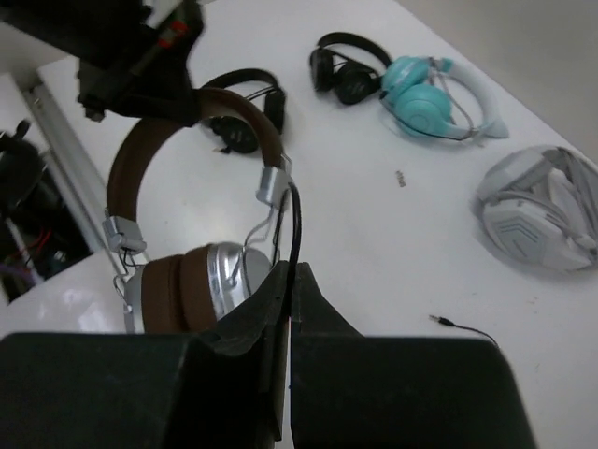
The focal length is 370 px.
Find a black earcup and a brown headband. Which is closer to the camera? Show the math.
Black earcup: at (353, 83), depth ≈ 61.2 cm
Brown headband: at (150, 133), depth ≈ 31.0 cm
Comparison: 31.0 < 61.2
Answer: brown headband
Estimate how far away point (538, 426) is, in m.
0.44
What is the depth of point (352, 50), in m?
0.71
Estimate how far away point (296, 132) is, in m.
0.61
